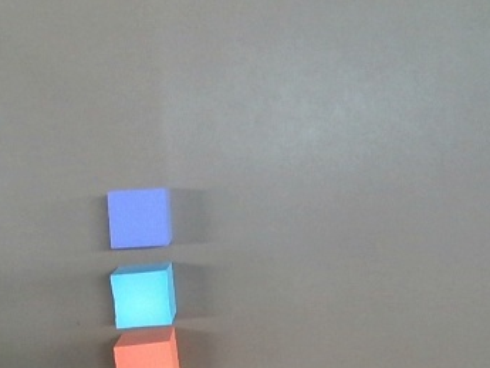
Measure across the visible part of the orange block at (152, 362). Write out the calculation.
Real size ≈ 6.6 cm
Endpoints: (117, 366), (177, 360)
Size in pixels = √((177 − 117)² + (366 − 360)²) = 60 px
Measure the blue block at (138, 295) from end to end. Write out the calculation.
Real size ≈ 6.4 cm
Endpoints: (113, 298), (173, 293)
Size in pixels = √((173 − 113)² + (298 − 293)²) = 60 px
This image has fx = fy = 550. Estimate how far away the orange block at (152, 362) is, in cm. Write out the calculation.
Distance = focal length × real size ÷ size in pixels = 550 × 6.6 ÷ 60 = 60.5 cm
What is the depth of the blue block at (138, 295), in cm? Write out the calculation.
Distance = focal length × real size ÷ size in pixels = 550 × 6.4 ÷ 60 = 58.7 cm
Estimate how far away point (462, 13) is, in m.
0.61
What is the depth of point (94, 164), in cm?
62.9
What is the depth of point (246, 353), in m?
0.66
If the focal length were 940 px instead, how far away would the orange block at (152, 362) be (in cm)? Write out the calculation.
Distance = focal length × real size ÷ size in pixels = 940 × 6.6 ÷ 60 = 103.4 cm
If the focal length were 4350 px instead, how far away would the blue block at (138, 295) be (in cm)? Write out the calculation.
Distance = focal length × real size ÷ size in pixels = 4350 × 6.4 ÷ 60 = 464.0 cm
